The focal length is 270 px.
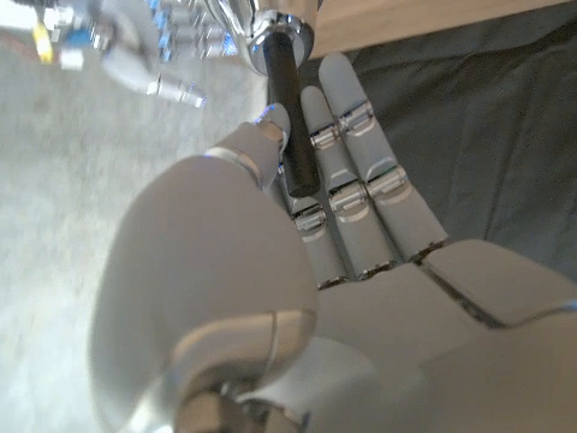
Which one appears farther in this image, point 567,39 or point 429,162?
point 429,162

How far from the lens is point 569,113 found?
0.416 m

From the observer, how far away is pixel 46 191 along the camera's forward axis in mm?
723

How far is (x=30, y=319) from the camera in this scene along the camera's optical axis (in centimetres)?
82.8

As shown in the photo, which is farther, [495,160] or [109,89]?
[109,89]

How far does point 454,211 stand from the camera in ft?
1.840

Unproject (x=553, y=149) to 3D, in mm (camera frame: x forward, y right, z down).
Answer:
(433, 441, -102)

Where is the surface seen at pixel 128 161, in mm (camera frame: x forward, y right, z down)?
(737, -429, -135)

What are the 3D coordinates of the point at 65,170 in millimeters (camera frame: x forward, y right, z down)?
(715, -576, -110)

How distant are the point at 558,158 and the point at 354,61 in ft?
1.589

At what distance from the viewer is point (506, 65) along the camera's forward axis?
0.472 meters

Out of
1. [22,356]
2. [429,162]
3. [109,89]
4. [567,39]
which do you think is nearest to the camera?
[567,39]

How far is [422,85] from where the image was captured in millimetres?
585

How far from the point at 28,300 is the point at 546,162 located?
129.3 centimetres

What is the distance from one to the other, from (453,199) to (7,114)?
40.50 inches

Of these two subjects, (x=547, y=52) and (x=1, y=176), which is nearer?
(x=547, y=52)

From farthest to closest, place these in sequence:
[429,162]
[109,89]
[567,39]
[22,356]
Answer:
[22,356] → [109,89] → [429,162] → [567,39]

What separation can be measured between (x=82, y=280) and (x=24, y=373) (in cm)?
36.5

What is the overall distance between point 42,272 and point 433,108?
1.103m

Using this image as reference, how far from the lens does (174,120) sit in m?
0.727

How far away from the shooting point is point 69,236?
77.2cm

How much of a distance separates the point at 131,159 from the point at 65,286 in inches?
16.59

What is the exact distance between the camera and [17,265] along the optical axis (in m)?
0.770
